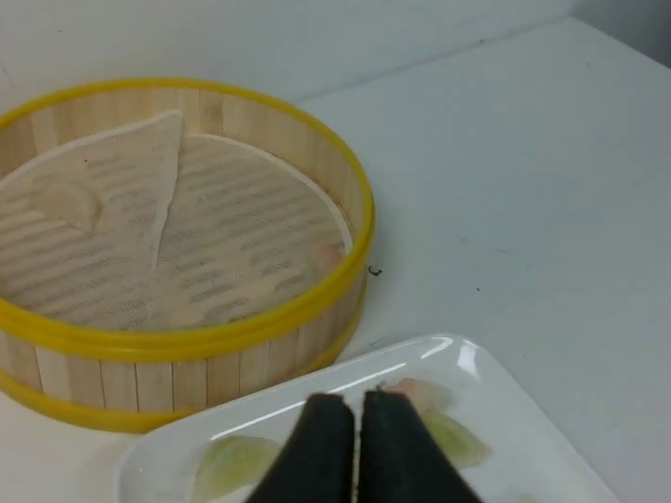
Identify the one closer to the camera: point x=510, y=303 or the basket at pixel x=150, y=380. basket at pixel x=150, y=380
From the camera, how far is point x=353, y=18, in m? 0.719
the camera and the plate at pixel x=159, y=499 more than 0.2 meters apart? yes
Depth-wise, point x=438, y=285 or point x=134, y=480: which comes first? point x=134, y=480
